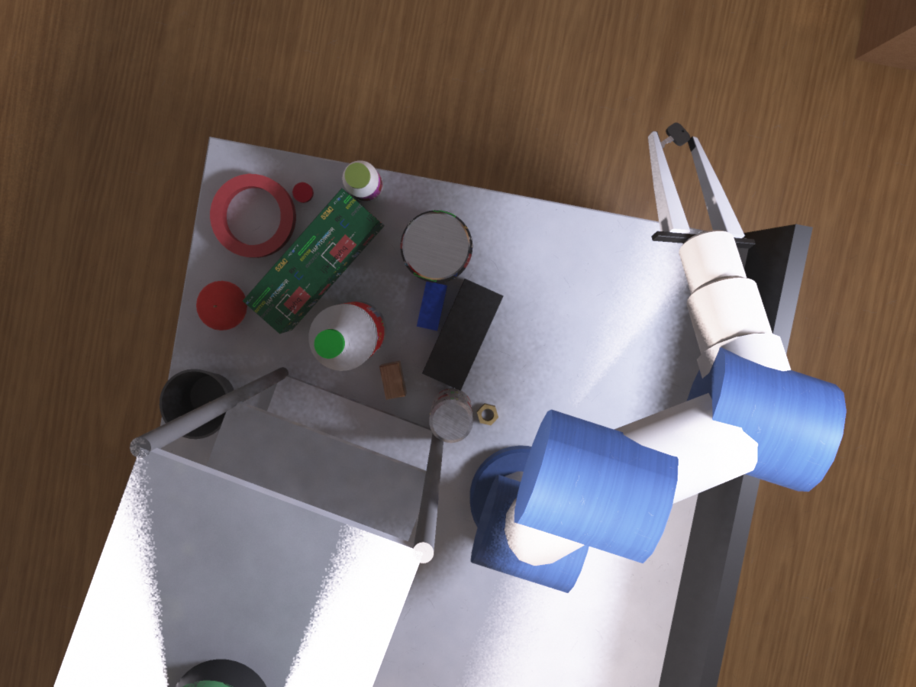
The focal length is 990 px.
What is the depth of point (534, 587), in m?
1.337
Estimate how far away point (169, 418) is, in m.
1.243
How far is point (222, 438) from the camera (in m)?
1.018
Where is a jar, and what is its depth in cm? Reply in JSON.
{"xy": [436, 246], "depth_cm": 116.9}
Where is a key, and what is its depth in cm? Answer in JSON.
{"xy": [676, 135], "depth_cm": 104.8}
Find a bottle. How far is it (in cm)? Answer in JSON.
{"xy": [362, 181], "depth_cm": 118.0}
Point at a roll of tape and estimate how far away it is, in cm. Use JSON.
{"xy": [223, 205], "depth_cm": 128.0}
